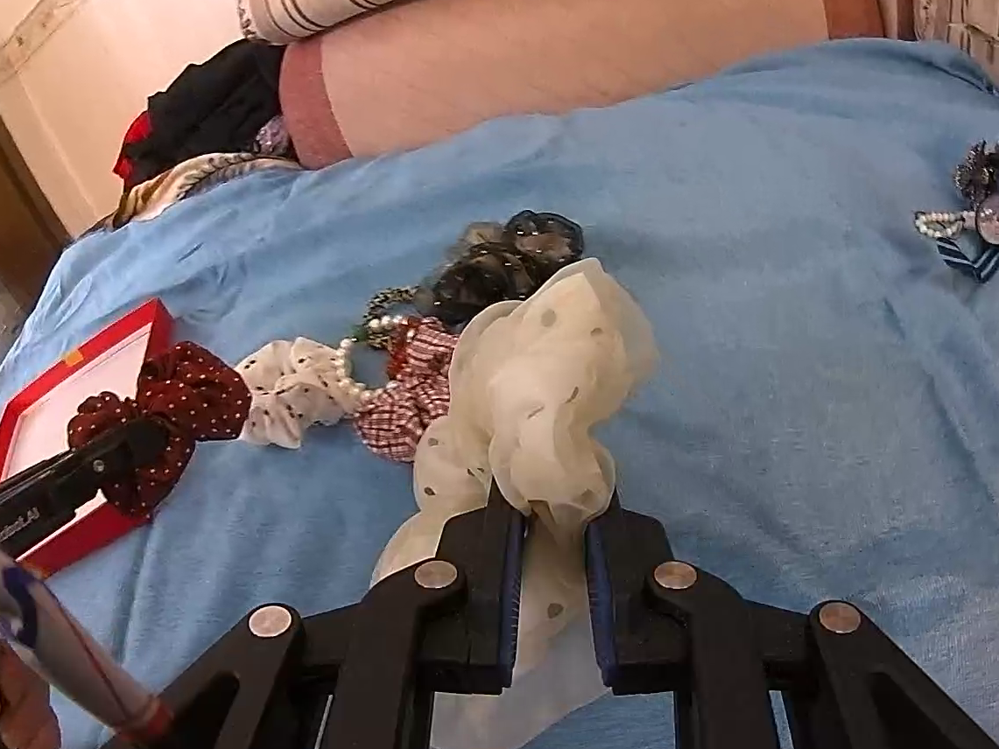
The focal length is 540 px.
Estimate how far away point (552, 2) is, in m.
0.531
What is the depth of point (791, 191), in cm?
35.0
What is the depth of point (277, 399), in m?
0.264
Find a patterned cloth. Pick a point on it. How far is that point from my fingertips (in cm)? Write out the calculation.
Where the fingertips would meet: pixel (549, 479), depth ≈ 12.9 cm
Patterned cloth: pixel (396, 419), depth ≈ 25.2 cm
Forward = object depth - fingertip depth = 25.2 - 12.9 = 12.3 cm
Right of the fingertips ≈ -7.4 cm
Down from the fingertips ≈ 0.7 cm
Total distance = √(forward² + right² + down²) = √(12.3² + (-7.4)² + 0.7²) = 14.4 cm
